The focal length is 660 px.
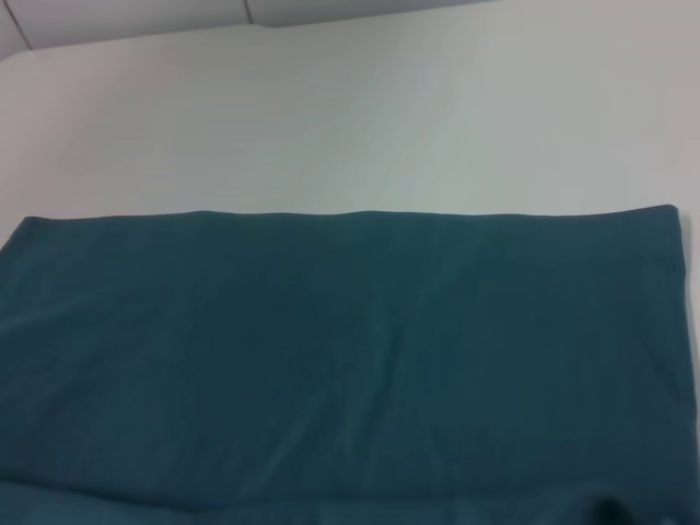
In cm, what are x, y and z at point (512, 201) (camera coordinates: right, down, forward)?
(11.3, -4.6, 48.2)

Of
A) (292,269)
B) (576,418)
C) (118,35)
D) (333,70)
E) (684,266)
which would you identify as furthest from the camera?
(118,35)

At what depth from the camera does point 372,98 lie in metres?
0.65

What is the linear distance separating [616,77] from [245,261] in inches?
14.06

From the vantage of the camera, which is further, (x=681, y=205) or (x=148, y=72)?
(x=148, y=72)

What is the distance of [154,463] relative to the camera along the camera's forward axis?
374 millimetres

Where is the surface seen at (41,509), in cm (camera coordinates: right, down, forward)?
(-17.3, 13.4, 36.7)

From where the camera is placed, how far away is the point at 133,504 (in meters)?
0.36

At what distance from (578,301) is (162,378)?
26.1 cm

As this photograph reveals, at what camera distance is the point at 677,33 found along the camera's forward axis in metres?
0.61

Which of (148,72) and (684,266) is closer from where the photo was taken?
(684,266)

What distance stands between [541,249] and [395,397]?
0.477 feet

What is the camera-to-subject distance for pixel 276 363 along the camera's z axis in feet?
1.35

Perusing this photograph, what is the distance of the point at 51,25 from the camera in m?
0.96

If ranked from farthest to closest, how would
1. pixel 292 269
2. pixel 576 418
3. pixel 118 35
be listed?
pixel 118 35
pixel 292 269
pixel 576 418

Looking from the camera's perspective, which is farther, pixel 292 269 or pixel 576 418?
pixel 292 269

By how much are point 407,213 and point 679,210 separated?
18.3 centimetres

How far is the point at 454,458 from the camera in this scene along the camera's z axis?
0.34 meters

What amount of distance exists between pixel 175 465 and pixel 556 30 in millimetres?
549

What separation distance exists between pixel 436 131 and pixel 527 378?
279mm

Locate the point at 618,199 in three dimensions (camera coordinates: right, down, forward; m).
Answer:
(0.180, -0.045, 0.459)

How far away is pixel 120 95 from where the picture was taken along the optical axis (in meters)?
0.78

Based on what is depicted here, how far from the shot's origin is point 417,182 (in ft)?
1.73
